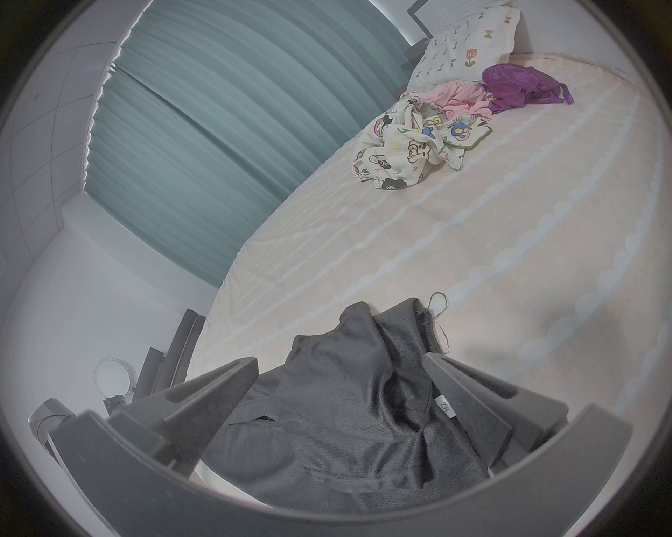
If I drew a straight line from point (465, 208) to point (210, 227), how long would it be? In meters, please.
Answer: 2.150 meters.
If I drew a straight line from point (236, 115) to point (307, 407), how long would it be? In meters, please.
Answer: 1.726 meters.
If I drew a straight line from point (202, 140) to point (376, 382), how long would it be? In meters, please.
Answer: 1.881 meters.
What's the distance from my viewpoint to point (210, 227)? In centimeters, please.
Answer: 168.1 centimeters.
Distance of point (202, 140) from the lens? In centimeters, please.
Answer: 108.5 centimeters.
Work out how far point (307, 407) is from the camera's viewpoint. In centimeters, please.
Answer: 16.3 centimeters.
